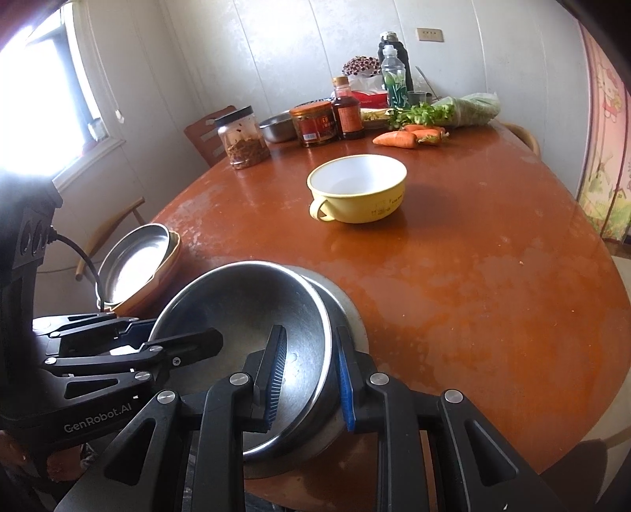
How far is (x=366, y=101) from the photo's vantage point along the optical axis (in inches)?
23.77

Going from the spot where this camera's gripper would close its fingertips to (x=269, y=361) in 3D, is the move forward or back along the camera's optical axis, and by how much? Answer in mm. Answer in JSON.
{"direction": "back", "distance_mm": 39}

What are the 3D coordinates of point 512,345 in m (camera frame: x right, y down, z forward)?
(0.148, 0.056, 0.127)

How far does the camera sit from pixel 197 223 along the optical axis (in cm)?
37.9

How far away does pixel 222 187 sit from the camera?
1.541 feet

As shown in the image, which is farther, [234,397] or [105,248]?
[105,248]

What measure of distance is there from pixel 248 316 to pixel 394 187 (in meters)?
0.177

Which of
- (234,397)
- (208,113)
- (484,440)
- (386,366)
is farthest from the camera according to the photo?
(208,113)

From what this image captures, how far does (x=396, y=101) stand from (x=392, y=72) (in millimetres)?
92

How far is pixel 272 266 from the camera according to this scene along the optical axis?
146 millimetres

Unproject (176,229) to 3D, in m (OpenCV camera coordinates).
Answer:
(-0.245, -0.074, 0.392)

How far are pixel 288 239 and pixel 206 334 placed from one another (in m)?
0.165

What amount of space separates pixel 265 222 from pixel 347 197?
13.5 centimetres

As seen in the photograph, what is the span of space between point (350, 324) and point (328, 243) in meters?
0.142

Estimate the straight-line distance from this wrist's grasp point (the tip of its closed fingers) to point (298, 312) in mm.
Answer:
18

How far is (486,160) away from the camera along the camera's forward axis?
317 millimetres

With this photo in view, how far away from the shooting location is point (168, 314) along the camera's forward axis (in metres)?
0.139

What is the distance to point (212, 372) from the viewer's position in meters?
0.147

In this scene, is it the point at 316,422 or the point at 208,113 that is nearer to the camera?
the point at 316,422

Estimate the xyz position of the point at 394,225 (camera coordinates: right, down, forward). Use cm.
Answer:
(9.0, -4.7, 24.9)

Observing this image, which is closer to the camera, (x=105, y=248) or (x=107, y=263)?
(x=107, y=263)

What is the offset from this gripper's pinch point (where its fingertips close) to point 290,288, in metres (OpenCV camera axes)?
(-0.013, -0.025, 0.014)

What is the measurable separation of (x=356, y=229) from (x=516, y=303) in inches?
7.06

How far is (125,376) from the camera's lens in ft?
0.232

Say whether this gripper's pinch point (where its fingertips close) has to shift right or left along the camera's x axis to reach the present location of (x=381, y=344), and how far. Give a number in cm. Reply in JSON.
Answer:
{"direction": "right", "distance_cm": 4.9}

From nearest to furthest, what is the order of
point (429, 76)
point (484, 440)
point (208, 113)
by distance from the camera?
1. point (484, 440)
2. point (429, 76)
3. point (208, 113)

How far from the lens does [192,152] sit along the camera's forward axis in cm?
125.5
